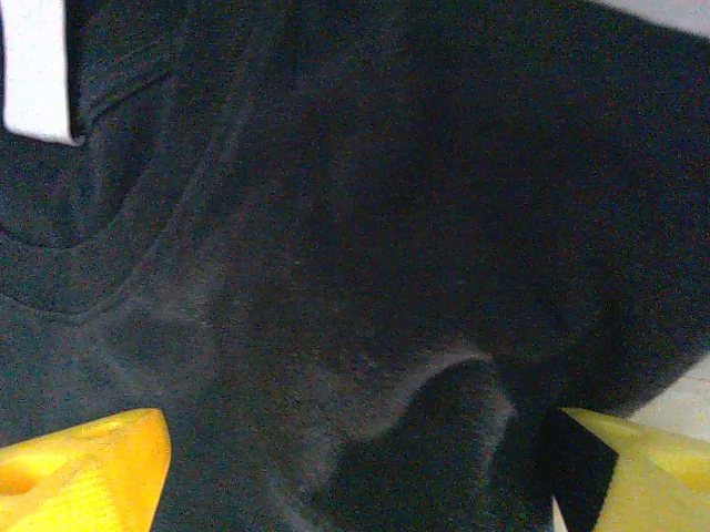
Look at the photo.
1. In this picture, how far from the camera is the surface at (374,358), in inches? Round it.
Maybe 4 in.
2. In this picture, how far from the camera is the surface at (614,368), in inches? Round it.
Maybe 4 in.
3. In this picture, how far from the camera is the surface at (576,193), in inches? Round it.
Maybe 3 in.
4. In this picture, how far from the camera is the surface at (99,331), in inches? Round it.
Maybe 5 in.
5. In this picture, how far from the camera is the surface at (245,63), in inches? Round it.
Maybe 4 in.
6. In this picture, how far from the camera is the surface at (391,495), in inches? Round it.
Maybe 4 in.
